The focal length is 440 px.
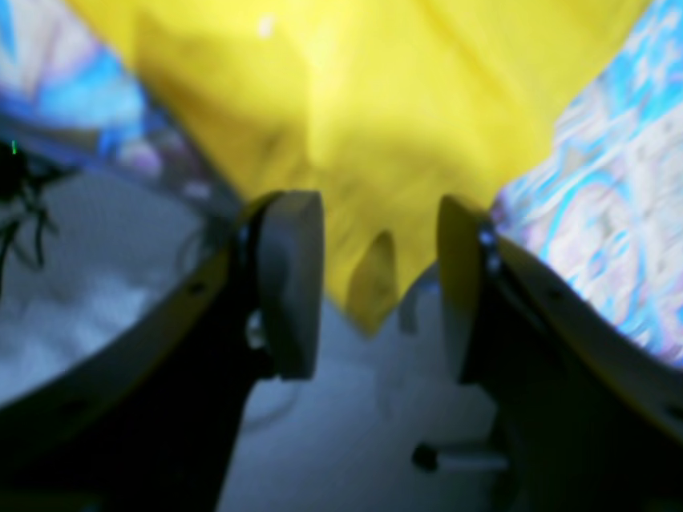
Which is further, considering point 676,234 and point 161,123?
point 676,234

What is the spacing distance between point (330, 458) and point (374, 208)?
0.954 metres

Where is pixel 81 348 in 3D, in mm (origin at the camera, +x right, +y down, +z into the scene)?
(-420, 151, 747)

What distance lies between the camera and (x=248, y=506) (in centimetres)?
88.7

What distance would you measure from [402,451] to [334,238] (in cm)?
107.2

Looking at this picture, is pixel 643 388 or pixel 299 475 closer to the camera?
pixel 643 388

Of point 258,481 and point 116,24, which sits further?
point 258,481

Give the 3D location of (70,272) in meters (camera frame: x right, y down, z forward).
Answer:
(-0.432, 0.025, 0.735)

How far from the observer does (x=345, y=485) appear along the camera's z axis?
0.996m

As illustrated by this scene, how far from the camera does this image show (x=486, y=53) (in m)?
0.146

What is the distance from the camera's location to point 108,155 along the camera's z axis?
11.3 cm

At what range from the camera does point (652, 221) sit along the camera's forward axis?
229 millimetres

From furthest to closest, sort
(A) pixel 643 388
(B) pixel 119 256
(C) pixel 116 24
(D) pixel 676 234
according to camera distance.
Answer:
(B) pixel 119 256
(D) pixel 676 234
(C) pixel 116 24
(A) pixel 643 388

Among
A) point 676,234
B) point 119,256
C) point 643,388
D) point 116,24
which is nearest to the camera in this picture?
point 643,388

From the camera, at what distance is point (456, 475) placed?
1180 mm

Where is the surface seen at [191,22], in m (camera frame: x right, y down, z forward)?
(-0.036, -0.056, 0.106)

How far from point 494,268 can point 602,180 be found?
15.7cm

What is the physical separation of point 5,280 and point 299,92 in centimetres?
76.2

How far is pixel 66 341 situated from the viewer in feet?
2.418

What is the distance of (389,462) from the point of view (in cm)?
105.8

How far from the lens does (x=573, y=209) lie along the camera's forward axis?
192 mm

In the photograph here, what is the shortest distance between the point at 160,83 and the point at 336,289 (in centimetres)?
7.2

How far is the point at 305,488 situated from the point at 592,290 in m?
0.903
